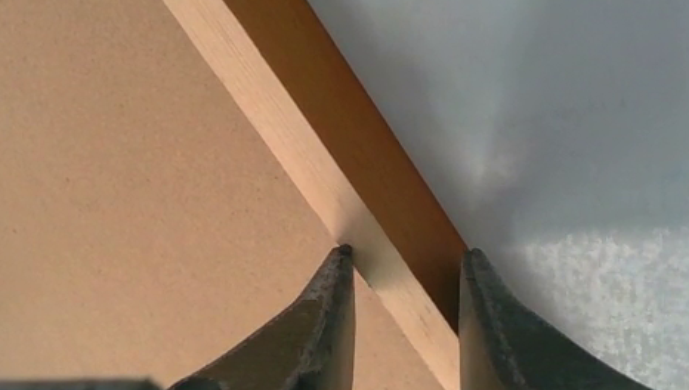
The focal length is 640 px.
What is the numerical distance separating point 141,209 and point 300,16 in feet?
0.322

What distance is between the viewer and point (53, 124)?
202 mm

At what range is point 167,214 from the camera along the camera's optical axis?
199mm

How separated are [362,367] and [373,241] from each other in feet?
0.220

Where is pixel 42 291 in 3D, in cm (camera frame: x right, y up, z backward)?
(-12.4, -4.0, -28.0)

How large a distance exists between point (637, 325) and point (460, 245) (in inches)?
1.75

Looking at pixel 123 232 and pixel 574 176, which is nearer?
pixel 574 176

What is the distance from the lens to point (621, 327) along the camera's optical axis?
14.2cm

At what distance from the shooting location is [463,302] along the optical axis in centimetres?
12.3

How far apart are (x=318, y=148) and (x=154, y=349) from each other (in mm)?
161

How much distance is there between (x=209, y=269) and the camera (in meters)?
0.205

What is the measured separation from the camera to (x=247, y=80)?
128 millimetres

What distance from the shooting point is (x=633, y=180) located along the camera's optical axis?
119 mm

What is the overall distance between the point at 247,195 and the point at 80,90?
0.186 feet

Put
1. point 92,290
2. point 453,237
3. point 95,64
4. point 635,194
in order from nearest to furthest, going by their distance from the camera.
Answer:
point 635,194 < point 453,237 < point 95,64 < point 92,290

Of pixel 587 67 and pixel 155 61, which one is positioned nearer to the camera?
pixel 587 67

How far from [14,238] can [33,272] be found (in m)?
0.017

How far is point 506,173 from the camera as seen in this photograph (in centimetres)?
13.4

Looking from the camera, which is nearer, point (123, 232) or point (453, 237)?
point (453, 237)

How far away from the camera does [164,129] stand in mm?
176

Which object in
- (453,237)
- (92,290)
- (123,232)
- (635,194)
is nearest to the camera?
(635,194)

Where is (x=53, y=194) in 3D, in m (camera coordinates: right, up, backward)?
(-0.097, 0.000, -0.227)

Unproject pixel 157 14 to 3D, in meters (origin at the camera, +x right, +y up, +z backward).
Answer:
(-0.043, 0.042, -0.154)
